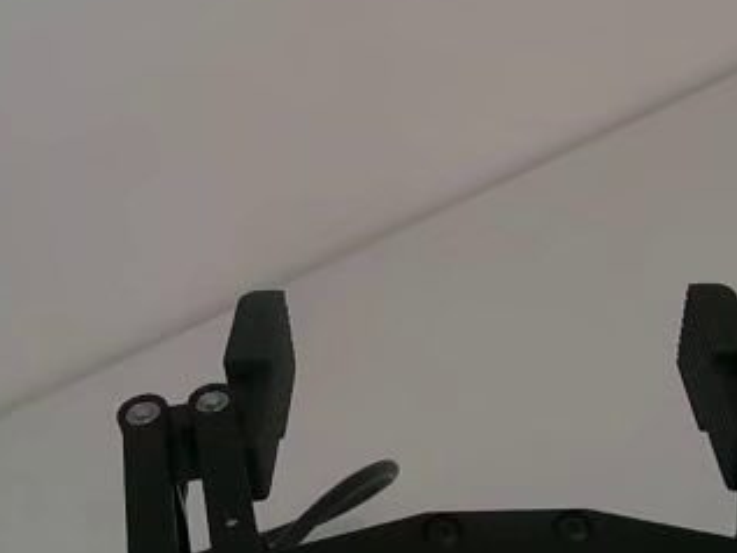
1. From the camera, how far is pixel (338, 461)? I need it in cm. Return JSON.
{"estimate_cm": 37.2}
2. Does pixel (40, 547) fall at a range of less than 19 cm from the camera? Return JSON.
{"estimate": false}
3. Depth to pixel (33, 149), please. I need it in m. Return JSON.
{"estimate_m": 0.413}
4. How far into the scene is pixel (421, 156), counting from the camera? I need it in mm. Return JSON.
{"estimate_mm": 517}
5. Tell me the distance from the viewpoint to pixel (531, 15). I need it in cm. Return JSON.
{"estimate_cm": 51.9}
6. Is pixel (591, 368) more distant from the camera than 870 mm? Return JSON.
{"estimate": false}
